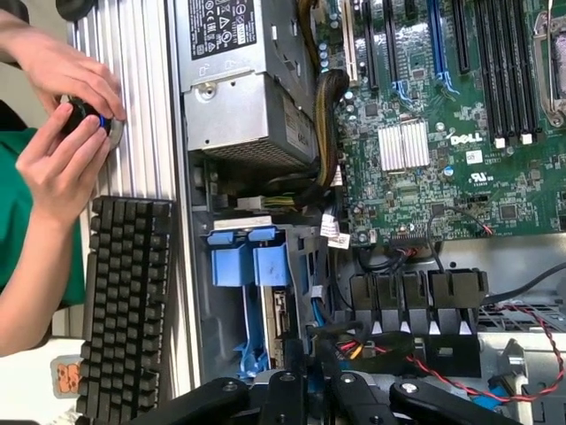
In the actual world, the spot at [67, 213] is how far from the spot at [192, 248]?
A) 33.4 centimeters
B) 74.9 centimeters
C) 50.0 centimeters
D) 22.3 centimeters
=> A
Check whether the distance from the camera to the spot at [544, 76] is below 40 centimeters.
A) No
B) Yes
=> B
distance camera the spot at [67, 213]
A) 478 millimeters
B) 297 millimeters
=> A
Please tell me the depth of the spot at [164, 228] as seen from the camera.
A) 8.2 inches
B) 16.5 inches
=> B
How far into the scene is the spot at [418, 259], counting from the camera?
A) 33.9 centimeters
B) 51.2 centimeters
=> A
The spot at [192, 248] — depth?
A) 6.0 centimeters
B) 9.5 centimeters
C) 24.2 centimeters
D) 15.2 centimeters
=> C
